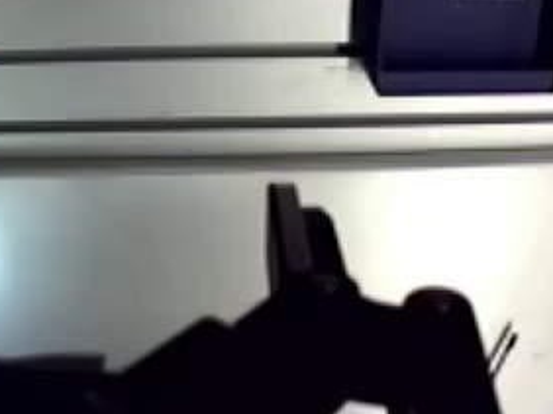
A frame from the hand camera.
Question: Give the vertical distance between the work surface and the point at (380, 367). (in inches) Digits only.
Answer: 13.9

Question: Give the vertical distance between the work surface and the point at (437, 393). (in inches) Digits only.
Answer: 14.7

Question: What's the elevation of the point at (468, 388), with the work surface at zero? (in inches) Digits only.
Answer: 14.7

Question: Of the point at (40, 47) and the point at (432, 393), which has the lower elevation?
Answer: point at (40, 47)

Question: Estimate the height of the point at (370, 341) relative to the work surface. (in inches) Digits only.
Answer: 13.8

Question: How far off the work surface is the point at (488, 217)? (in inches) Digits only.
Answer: 0.0

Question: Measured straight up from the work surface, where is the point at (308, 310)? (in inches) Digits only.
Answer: 13.9

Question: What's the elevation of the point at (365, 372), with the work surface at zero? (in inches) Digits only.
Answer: 13.9

